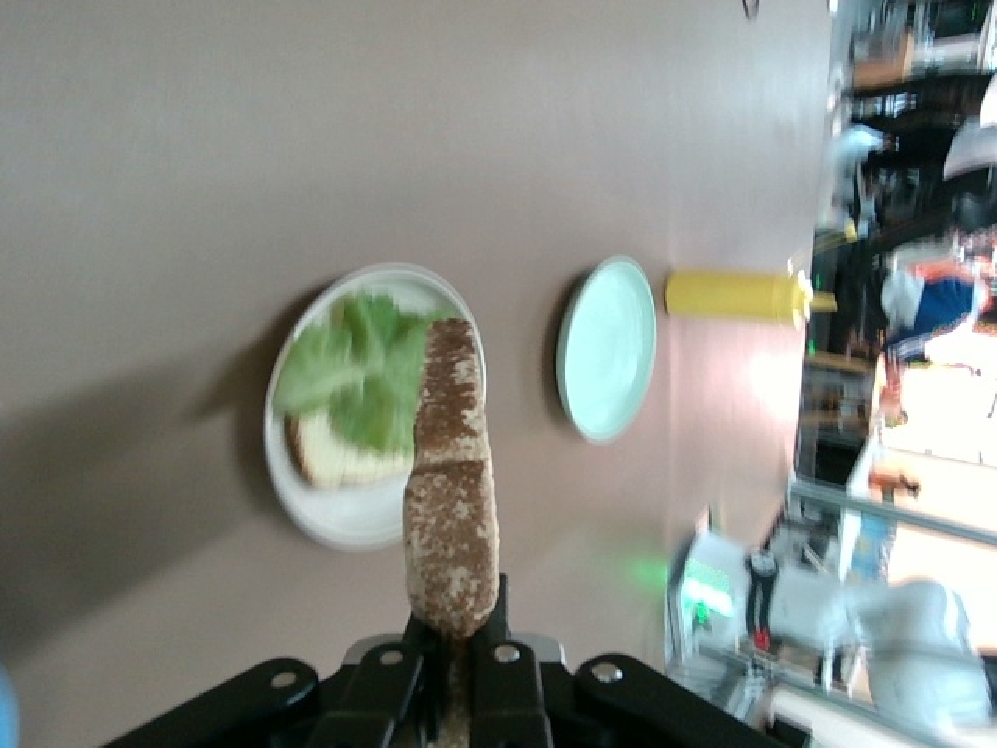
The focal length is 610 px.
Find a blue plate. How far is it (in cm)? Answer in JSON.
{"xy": [608, 338], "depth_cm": 71.4}
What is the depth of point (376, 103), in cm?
42.2
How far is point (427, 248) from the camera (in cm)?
48.1
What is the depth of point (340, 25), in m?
0.39
